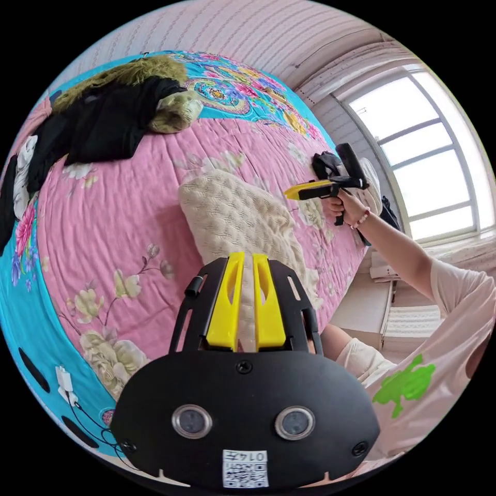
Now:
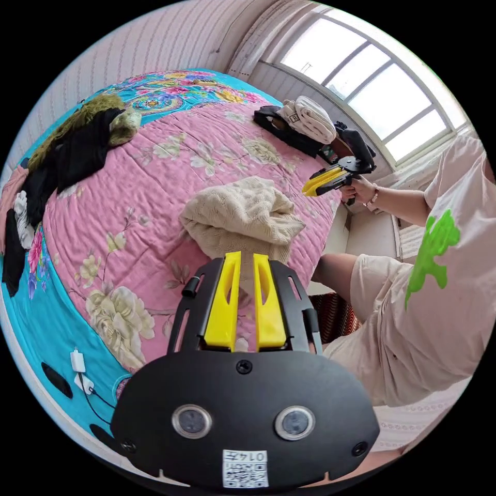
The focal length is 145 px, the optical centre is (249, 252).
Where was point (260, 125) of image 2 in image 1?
[316, 174]
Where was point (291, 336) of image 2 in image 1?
on the gripper
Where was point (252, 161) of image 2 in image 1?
[299, 219]
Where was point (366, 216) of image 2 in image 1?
[365, 281]
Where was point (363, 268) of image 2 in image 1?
[351, 353]
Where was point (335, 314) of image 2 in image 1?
hidden
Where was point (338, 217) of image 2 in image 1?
hidden
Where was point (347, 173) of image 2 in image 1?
moved
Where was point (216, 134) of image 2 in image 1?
[275, 171]
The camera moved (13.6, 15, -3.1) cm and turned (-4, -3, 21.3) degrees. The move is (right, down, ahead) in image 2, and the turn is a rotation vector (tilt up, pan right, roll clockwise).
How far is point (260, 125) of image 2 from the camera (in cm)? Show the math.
Match in image 1: (316, 174)
Lens distortion: too large to triangulate
Estimated depth ~ 61.3 cm
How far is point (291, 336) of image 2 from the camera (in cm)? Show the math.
Match in image 1: it moves with the camera, so can't triangulate
Estimated depth ~ 6.2 cm
